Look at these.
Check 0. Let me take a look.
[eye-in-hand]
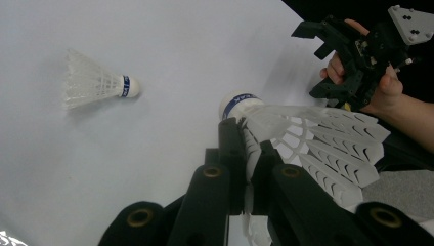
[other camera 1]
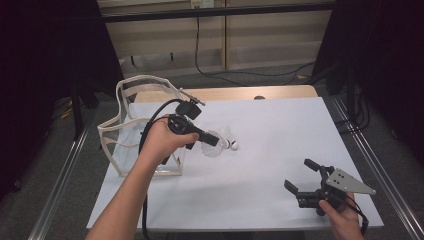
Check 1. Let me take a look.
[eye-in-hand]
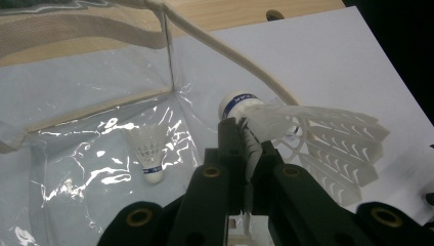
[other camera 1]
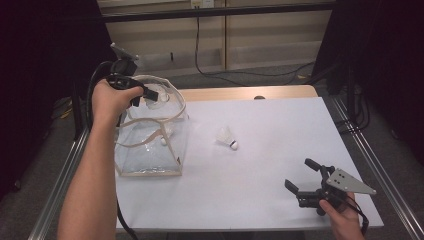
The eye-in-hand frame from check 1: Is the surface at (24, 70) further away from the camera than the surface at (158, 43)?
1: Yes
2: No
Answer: 1
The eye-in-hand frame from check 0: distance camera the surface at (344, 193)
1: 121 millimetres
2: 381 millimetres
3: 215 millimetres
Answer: 1
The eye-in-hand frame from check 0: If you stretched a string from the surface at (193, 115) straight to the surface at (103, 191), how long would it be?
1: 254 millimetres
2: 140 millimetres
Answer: 2
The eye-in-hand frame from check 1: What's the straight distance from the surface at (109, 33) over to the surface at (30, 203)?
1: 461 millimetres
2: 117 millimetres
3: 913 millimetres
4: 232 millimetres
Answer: 4
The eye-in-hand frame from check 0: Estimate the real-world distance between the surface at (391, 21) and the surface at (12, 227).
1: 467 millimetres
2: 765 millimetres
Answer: 1
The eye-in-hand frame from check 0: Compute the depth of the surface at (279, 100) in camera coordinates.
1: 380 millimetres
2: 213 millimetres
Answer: 1
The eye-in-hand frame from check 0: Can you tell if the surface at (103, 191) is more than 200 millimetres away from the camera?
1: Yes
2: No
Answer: 1
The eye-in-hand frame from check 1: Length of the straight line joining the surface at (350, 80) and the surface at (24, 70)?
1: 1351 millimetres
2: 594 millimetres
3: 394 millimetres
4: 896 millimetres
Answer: 2
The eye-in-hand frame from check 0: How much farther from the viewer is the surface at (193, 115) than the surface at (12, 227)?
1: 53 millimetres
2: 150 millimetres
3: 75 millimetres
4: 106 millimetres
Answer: 4
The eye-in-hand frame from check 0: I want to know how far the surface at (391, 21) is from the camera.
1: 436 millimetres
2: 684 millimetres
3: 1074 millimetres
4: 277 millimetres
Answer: 4
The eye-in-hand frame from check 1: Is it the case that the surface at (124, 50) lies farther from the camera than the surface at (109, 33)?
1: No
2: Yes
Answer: 2
